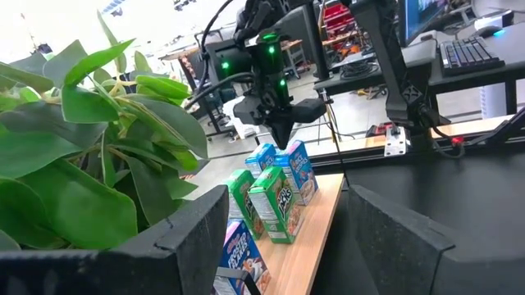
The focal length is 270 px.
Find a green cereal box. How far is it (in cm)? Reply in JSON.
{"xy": [274, 199], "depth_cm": 45.2}
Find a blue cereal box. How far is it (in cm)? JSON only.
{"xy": [292, 160], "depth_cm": 53.5}
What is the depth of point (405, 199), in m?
0.54
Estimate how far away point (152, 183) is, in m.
0.13
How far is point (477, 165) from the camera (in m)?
0.55
